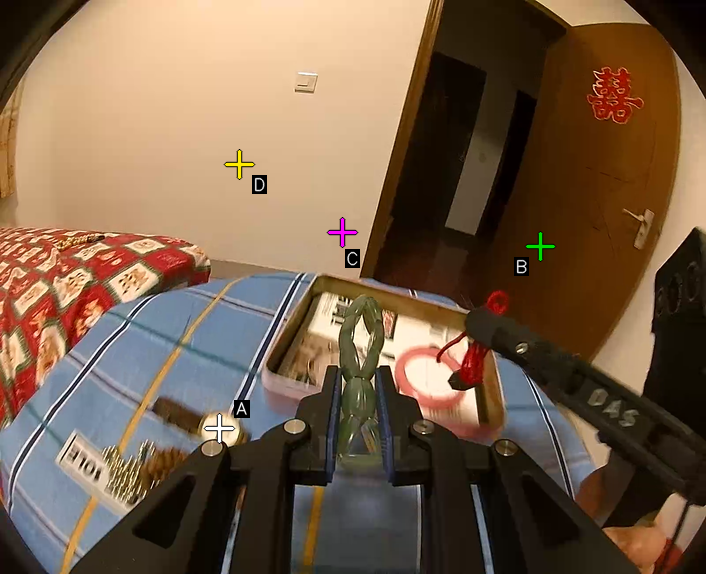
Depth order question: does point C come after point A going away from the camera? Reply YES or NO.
YES

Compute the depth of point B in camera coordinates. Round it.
Around 109 cm

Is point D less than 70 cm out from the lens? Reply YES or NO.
NO

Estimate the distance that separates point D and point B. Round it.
Around 149 cm

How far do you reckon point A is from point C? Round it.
Around 120 cm

